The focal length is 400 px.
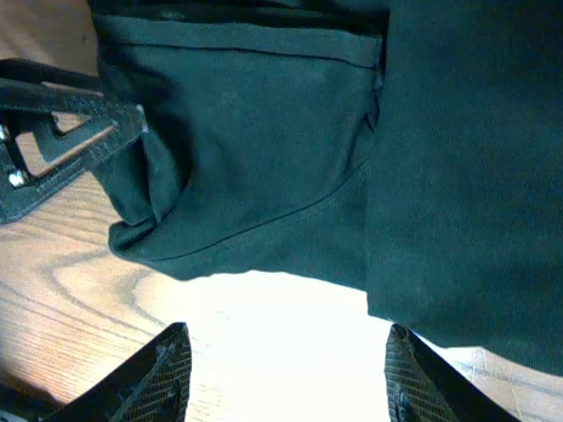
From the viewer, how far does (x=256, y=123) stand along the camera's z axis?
228 mm

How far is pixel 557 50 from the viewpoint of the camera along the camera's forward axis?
170 millimetres

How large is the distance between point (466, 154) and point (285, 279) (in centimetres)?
14.0

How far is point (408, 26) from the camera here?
0.621 feet

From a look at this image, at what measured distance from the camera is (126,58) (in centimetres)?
24.0

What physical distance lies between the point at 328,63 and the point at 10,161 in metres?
0.16

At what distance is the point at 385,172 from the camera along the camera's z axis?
0.686 feet

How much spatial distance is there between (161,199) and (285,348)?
0.14 m

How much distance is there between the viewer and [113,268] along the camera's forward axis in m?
0.34

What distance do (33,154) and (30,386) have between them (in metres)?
0.29

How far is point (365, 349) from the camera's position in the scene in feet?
0.86

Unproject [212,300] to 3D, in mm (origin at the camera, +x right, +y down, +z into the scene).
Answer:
(-52, 68, 303)

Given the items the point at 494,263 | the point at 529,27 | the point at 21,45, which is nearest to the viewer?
the point at 529,27

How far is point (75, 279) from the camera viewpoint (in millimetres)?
362

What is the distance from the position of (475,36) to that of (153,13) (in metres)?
0.17

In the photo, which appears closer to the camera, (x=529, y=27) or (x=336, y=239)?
(x=529, y=27)

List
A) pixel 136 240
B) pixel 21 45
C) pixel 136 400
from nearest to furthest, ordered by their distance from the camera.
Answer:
1. pixel 136 400
2. pixel 136 240
3. pixel 21 45

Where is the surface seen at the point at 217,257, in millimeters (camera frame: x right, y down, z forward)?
(-43, 32, 267)

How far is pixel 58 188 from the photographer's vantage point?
194mm

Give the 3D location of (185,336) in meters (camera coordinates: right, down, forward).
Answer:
(-0.022, 0.029, 0.092)

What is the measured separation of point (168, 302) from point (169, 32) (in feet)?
0.67

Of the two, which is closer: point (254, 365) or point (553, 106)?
point (553, 106)
